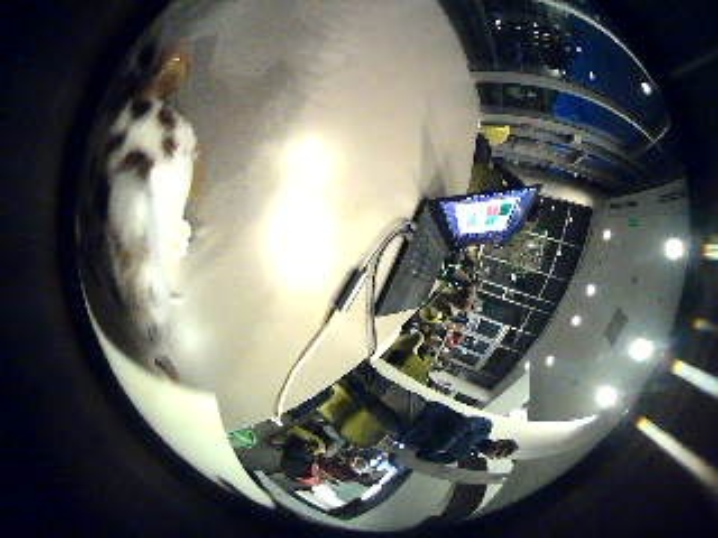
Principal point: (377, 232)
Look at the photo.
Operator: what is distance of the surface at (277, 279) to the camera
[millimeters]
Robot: 141 mm from the camera.
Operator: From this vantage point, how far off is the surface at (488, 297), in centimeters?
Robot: 485.1 cm, roughly.
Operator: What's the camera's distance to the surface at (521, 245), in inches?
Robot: 163.5 in.
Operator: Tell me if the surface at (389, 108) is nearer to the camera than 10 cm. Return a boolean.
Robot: false
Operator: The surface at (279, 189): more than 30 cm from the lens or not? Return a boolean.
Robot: false
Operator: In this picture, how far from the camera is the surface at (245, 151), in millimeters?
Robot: 95 mm, roughly.
